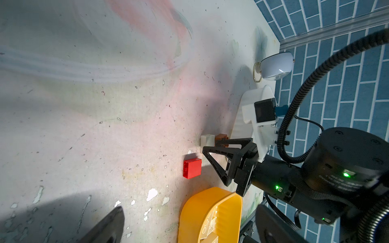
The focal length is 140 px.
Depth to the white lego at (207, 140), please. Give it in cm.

29.7

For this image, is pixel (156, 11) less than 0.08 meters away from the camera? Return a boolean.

False

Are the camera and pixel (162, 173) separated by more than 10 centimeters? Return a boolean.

True

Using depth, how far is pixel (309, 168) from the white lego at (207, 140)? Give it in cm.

17.5

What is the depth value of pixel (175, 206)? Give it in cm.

27.4

